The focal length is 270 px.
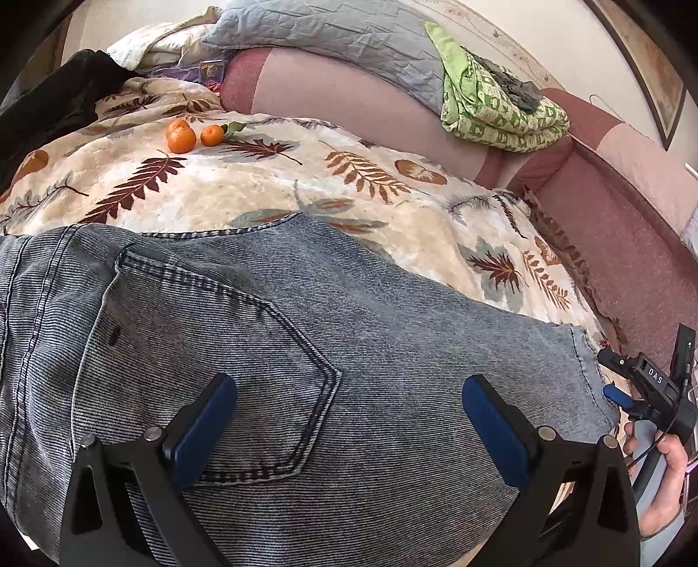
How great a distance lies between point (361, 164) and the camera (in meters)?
0.37

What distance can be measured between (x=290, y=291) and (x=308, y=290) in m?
0.01

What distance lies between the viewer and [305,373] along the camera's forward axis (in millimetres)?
131

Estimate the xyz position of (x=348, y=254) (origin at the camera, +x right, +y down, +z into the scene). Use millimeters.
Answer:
(1, -33, 195)

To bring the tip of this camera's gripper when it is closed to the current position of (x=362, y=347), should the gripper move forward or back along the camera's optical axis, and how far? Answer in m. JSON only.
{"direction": "forward", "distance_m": 0.022}

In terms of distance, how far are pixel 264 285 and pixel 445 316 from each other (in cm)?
13.5

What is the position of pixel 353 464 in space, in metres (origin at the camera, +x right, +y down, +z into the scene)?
(0.002, 0.076, 0.107)

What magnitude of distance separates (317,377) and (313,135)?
43.3cm

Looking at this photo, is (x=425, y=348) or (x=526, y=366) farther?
(x=526, y=366)

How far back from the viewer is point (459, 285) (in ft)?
0.87

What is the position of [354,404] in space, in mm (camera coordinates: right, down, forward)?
(3, 52, 127)

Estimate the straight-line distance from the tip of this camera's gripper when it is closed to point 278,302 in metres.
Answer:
0.06

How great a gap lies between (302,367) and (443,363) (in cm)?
9.1

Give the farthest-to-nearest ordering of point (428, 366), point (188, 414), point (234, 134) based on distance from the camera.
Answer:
1. point (234, 134)
2. point (428, 366)
3. point (188, 414)

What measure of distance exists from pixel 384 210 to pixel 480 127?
444mm

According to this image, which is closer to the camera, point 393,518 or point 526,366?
point 393,518

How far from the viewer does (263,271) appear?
0.17 meters

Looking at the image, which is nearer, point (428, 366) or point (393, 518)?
point (393, 518)

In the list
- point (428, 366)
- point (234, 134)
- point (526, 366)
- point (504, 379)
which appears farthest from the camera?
point (234, 134)

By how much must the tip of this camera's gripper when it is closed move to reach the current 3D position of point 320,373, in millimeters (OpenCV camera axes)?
(-14, 3, 3)

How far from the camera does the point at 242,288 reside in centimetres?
14.8

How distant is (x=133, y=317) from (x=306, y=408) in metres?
0.09

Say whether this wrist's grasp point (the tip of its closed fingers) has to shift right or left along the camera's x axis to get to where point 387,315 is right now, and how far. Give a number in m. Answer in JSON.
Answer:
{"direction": "right", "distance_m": 0.027}

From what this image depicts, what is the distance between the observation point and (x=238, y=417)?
0.10 m

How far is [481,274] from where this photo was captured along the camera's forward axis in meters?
0.31

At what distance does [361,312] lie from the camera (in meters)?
0.17

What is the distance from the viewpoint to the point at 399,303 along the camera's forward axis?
7.47 inches
